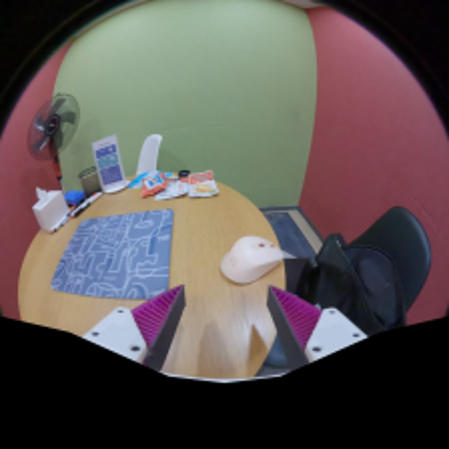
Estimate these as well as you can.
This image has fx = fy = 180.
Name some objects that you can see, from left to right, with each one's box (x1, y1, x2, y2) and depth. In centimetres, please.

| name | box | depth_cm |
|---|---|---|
| blue patterned placemat | [52, 208, 172, 299] | 30.3 |
| marker pen | [72, 202, 90, 218] | 43.0 |
| white sign stand | [92, 136, 128, 192] | 47.3 |
| blue object | [128, 172, 148, 188] | 57.3 |
| white chair | [136, 134, 162, 174] | 91.6 |
| snack packet | [140, 172, 166, 198] | 50.6 |
| snack packet | [154, 180, 188, 200] | 51.5 |
| snack packet | [188, 170, 218, 196] | 54.7 |
| white cap | [220, 237, 283, 285] | 26.6 |

